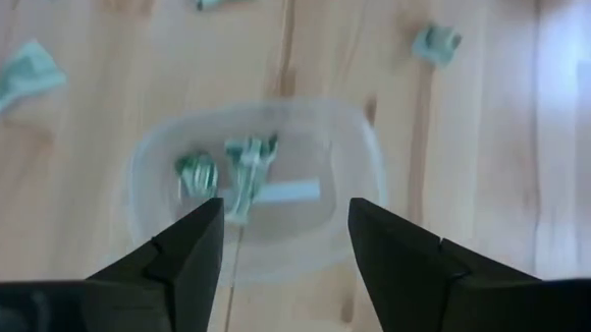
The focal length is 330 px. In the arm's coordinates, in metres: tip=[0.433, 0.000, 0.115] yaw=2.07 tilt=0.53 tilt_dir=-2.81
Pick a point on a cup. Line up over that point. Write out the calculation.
Cup: pixel (290, 237)
Where the gripper would land: (262, 214)
Error right in the image ≈ 0.020 m
Error up in the image ≈ -0.015 m
Image right, in the arm's axes = (cos(yaw), sin(yaw)) = (cos(2.07), sin(2.07)) = (-0.479, 0.878)
Image up, in the arm's axes = (-sin(yaw), cos(yaw)) = (-0.878, -0.479)
Move = error right · image right + error up · image up = 0.020 · (-0.479, 0.878) + (-0.015) · (-0.878, -0.479) = (0.004, 0.025) m
New position = tip + move = (0.433, 0.000) + (0.004, 0.025) = (0.437, 0.025) m
Distance to move = √(0.004² + 0.025²) = 0.025 m
Lined up before the move (within 0.02 m)? 0.025 ≥ 0.02, so no
